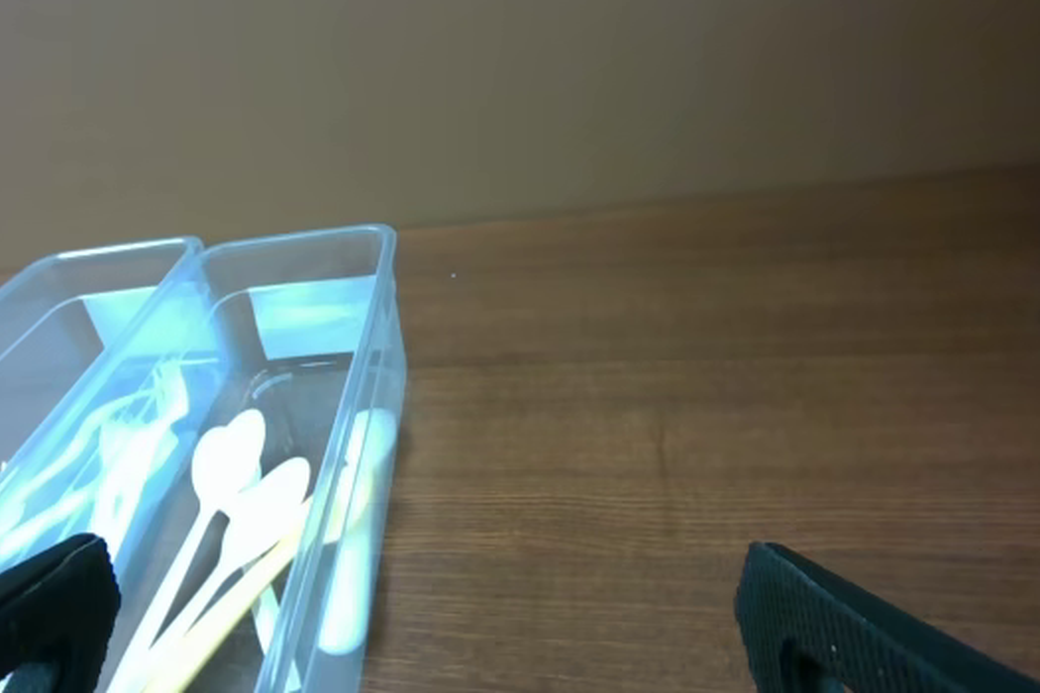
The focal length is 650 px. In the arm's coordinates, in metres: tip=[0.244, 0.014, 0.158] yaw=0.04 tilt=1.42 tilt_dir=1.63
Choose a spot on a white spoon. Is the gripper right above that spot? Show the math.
White spoon: at (230, 444)
Going straight down, the gripper lands: below the picture
Offset right in the picture ≈ -0.143 m
Offset up in the picture ≈ 0.220 m
Picture right, in the arm's axes = (cos(yaw), sin(yaw)) = (cos(0.04), sin(0.04)) = (0.999, 0.040)
Picture up, in the arm's axes = (-sin(yaw), cos(yaw)) = (-0.040, 0.999)
Move = offset right × picture right + offset up × picture up = -0.143 × (0.999, 0.040) + 0.220 × (-0.040, 0.999) = (-0.152, 0.214) m
New position = tip + move = (0.244, 0.014) + (-0.152, 0.214) = (0.092, 0.228) m
Length of the move = √((-0.152)² + 0.214²) = 0.262 m
Lined up (within 0.02 m)? 0.262 ≥ 0.02, so no
